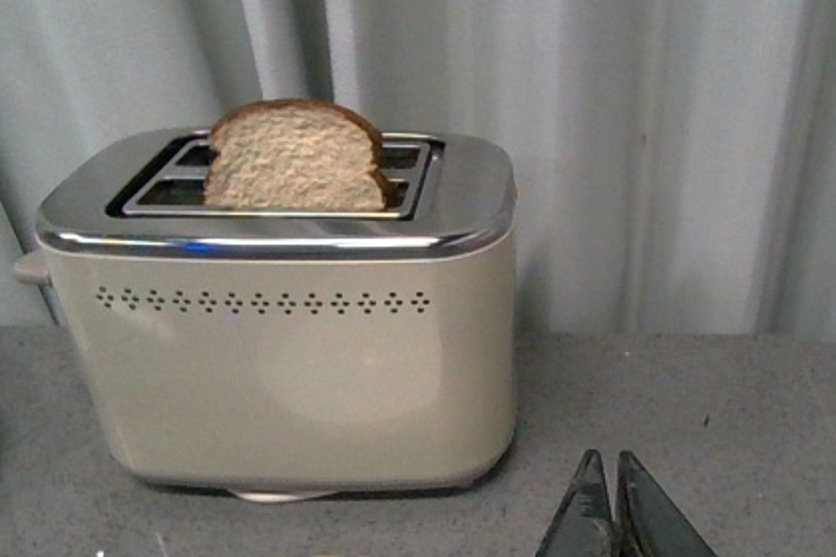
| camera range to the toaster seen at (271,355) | 16.4 inches |
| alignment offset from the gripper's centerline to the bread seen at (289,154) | 5.2 inches to the left, then 3.0 inches down |
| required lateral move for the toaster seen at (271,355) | left |
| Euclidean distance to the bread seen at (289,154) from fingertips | 14.2 inches |
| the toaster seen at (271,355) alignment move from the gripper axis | 5.5 inches to the left, then 6.6 inches down |
